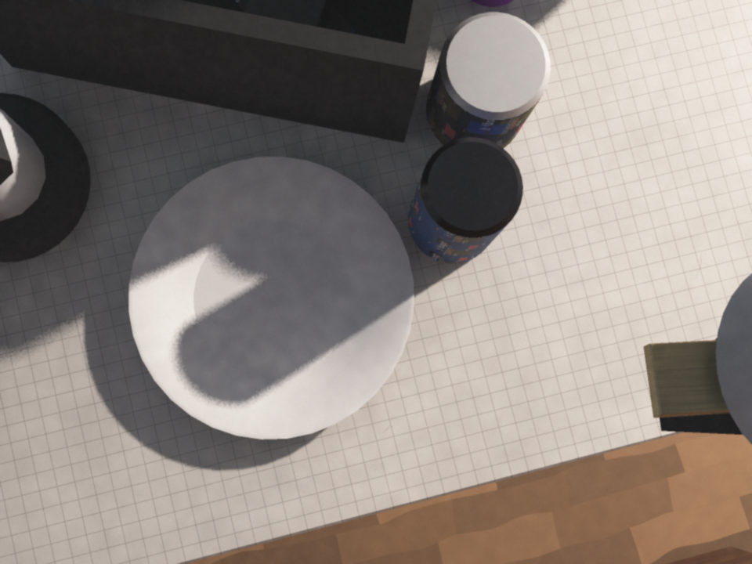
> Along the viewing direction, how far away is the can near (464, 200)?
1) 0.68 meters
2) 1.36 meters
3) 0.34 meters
1)
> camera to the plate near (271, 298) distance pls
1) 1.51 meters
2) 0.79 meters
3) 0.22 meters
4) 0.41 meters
2)
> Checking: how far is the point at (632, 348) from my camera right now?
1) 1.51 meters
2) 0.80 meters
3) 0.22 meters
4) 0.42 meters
2)
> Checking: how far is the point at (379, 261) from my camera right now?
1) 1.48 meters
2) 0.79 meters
2)
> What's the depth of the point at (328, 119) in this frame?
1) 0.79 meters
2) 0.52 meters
1)
